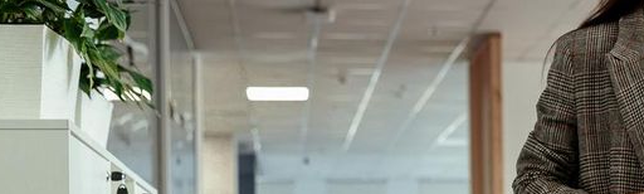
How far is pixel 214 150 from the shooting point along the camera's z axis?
60.8ft

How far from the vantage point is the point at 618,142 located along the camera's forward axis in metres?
1.87

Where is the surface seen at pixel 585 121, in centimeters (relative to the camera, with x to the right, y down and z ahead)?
(34, 3, 191)

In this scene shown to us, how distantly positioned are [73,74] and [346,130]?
1576 centimetres

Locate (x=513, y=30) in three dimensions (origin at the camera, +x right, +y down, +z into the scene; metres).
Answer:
(1.49, -0.51, 11.43)

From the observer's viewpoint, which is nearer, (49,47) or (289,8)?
(49,47)

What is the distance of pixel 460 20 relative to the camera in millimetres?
10911

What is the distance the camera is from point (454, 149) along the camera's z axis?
21.0 metres

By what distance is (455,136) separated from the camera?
19.3 metres

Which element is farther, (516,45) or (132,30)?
(516,45)

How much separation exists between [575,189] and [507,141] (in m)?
11.0

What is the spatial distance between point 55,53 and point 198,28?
27.8 ft

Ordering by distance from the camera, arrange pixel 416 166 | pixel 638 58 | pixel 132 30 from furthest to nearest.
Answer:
1. pixel 416 166
2. pixel 132 30
3. pixel 638 58

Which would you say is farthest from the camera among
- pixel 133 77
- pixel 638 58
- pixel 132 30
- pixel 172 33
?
pixel 172 33

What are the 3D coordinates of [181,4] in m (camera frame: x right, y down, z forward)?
(-0.97, -0.64, 10.25)

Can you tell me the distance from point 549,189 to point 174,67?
345 inches

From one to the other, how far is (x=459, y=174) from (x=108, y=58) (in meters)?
23.3

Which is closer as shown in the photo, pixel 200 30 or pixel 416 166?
pixel 200 30

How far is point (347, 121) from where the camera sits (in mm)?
17671

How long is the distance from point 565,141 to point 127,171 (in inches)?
60.7

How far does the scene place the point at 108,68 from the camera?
3108 millimetres

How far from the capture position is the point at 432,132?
18.9 m

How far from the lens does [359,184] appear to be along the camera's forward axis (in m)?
28.0
